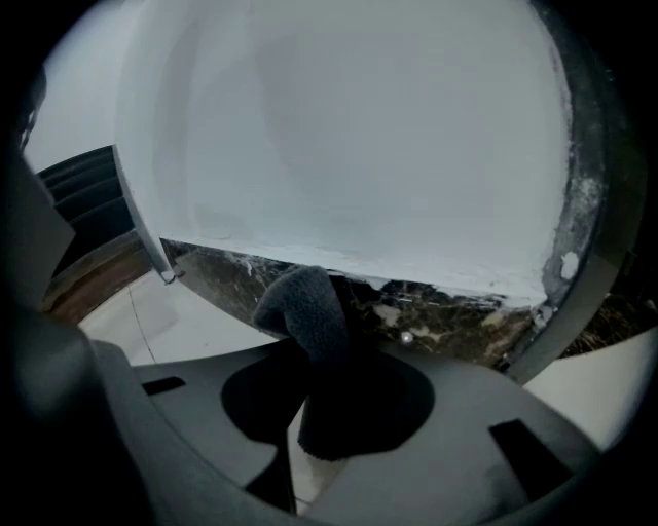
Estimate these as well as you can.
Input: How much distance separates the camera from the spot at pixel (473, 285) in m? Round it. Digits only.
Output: 0.07
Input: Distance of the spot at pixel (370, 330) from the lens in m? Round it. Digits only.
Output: 0.11
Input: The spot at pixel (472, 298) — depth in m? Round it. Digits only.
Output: 0.07
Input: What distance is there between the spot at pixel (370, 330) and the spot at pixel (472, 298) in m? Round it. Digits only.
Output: 0.07
